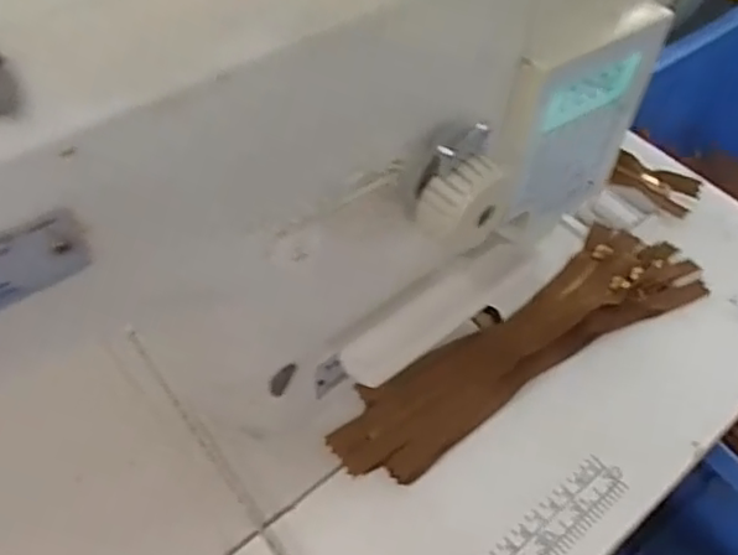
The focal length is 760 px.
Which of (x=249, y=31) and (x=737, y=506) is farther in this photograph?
(x=737, y=506)

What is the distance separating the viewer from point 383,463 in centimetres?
36.8

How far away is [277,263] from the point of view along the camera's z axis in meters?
0.28

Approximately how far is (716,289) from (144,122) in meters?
0.36

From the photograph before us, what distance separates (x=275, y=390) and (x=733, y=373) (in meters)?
0.25

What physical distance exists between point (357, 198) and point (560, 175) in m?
0.13

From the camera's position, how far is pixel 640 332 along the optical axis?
16.53 inches

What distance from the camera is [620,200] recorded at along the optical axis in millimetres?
484

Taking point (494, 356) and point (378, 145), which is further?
point (494, 356)

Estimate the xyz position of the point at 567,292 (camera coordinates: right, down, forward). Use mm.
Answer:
(113, 9, 433)

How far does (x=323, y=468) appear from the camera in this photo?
36.7cm

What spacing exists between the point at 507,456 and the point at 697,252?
186 millimetres

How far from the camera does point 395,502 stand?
36.0 cm

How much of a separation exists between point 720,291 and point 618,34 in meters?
0.19

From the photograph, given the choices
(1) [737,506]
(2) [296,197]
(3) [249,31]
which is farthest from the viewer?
(1) [737,506]

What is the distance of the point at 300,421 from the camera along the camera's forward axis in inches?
14.90

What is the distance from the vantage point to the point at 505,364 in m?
0.40

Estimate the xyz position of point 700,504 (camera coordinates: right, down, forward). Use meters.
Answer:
(0.213, 0.146, 0.487)

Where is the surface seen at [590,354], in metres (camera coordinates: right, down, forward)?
(0.119, 0.042, 0.409)

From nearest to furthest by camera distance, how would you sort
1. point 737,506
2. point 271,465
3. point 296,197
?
1. point 296,197
2. point 271,465
3. point 737,506

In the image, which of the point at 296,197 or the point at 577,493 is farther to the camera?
the point at 577,493

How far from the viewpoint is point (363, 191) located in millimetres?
282

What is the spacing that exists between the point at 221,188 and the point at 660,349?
0.28 m
